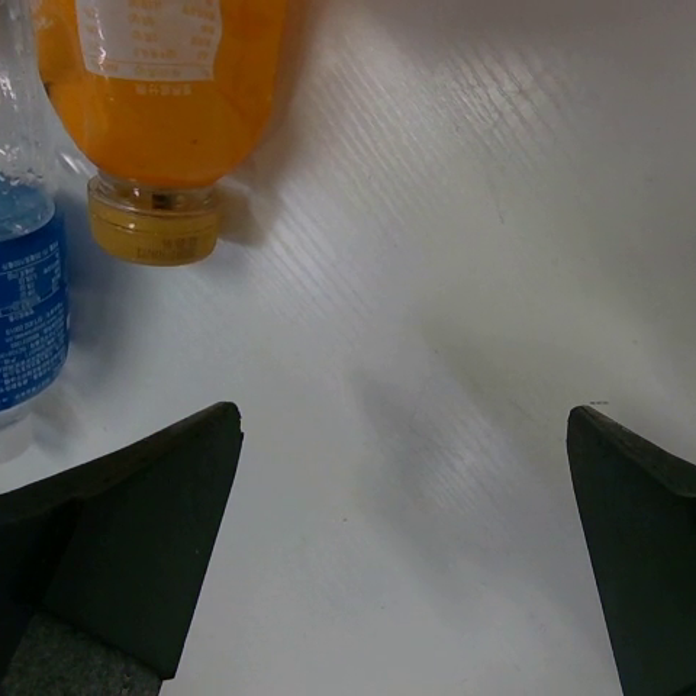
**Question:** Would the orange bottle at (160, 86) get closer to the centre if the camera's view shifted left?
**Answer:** Yes.

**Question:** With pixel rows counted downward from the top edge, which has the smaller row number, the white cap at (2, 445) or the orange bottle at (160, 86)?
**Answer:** The orange bottle.

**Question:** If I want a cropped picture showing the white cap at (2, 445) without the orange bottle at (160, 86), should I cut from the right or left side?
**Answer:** Right.

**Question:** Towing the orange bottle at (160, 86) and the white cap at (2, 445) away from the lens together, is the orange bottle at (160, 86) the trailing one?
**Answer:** Yes.

